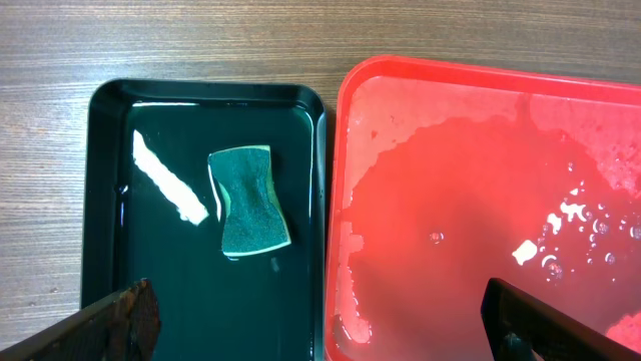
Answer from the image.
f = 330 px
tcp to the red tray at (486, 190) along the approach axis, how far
The red tray at (486, 190): 21.2 cm.
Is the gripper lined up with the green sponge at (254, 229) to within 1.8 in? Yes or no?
no
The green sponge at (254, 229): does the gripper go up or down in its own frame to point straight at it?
It's down in the gripper's frame.
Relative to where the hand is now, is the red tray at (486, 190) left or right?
Right, as far as I can tell.
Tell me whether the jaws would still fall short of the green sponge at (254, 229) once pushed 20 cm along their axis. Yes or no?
no
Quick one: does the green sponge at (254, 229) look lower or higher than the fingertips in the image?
The green sponge at (254, 229) is higher in the image.
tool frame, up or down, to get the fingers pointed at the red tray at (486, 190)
Move the gripper down.
